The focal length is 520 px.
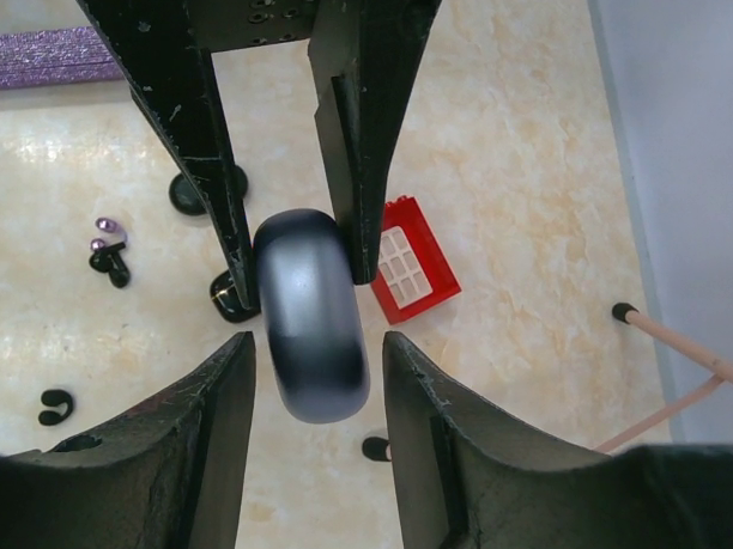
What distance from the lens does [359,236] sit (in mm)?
145

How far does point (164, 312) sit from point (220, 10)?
0.325m

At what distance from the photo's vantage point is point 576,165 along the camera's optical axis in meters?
0.586

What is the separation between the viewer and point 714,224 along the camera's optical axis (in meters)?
0.543

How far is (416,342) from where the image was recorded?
481 millimetres

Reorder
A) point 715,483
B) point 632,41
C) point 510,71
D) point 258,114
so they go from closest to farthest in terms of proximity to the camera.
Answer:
point 715,483
point 258,114
point 510,71
point 632,41

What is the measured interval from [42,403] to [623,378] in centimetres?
53.5

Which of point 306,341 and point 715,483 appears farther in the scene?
point 306,341

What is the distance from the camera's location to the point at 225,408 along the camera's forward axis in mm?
95

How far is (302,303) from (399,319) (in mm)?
330

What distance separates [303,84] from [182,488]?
1.574ft

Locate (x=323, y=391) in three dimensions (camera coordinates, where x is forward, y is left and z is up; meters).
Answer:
(0.128, 0.011, -0.029)

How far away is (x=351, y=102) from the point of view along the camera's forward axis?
0.125 m

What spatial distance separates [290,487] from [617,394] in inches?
13.55

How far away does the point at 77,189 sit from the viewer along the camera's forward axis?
40.8cm

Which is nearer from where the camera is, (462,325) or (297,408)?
(297,408)

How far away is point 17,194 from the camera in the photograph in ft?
1.289

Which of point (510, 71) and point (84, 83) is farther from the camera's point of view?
point (510, 71)

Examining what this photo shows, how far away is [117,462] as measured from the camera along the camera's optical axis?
0.185ft

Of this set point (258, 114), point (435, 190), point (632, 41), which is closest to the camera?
point (258, 114)

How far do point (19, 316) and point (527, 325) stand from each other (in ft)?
1.472

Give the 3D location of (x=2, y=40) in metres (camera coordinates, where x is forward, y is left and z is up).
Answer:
(0.375, 0.278, 0.180)

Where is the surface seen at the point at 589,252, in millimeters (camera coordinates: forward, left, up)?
(567, -237, 23)
